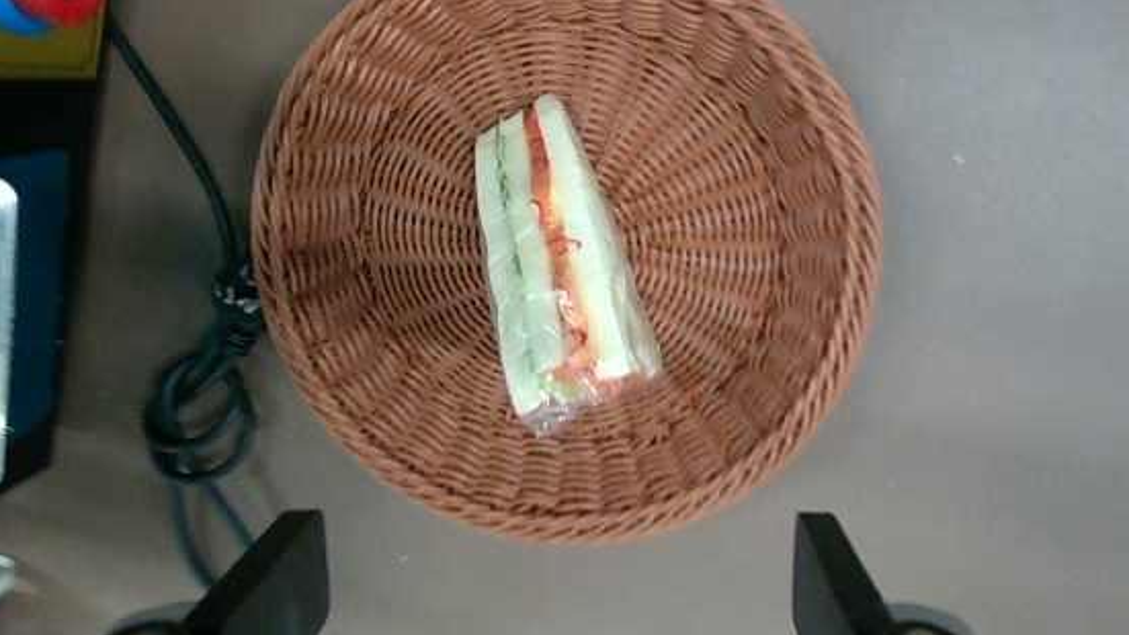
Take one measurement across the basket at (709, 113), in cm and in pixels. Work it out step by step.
True span ≈ 28.9 cm
Edge pixels: (255, 232), (877, 232)
Span in pixels = 877 − 255 = 622 px
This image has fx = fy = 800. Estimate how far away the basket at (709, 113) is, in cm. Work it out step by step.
Depth = focal length × true span / span in pixels = 800 × 28.9 / 622 = 37.2 cm
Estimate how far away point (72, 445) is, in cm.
47.0
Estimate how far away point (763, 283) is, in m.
0.41
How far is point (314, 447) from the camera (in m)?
0.46
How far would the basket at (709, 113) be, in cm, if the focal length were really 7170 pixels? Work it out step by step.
Depth = focal length × true span / span in pixels = 7170 × 28.9 / 622 = 333.1 cm
